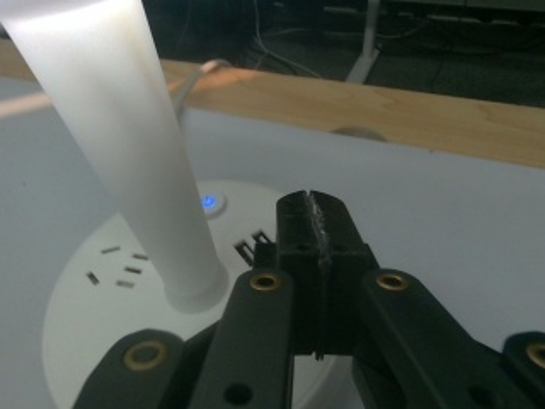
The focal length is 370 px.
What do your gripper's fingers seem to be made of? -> They seem to be made of black plastic.
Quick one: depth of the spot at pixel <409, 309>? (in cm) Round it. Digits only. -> 6
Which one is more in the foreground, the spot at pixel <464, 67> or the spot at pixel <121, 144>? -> spot at pixel <121, 144>
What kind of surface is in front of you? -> It is a smooth, pale tabletop with a wooden edge.
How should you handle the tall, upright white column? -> Grip it gently and avoid tipping it.
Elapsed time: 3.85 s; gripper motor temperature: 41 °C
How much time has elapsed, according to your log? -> The elapsed time is 3.85 s.
